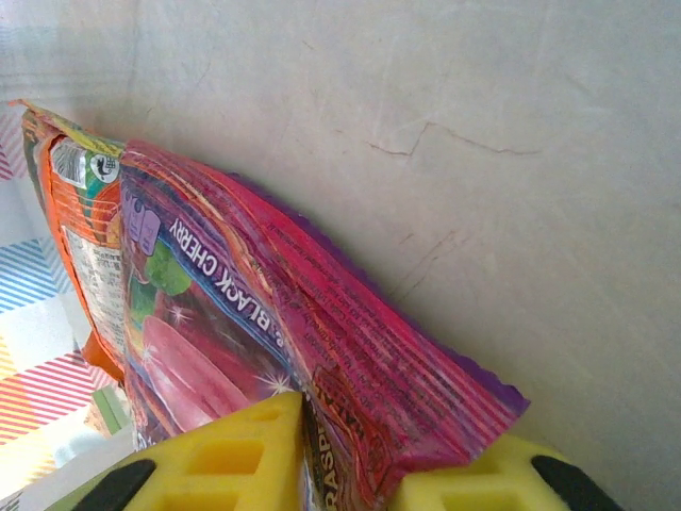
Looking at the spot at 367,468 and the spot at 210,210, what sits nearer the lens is the spot at 367,468.
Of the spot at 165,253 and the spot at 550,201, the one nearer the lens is the spot at 550,201.
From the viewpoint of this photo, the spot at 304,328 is 3.1 inches away.
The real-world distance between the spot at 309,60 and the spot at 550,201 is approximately 2.2 inches.
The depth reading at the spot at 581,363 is 2.5 inches.
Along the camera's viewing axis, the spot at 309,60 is 3.4 inches out.
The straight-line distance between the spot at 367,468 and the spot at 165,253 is 2.8 inches.
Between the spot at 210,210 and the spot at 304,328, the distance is 1.5 inches.
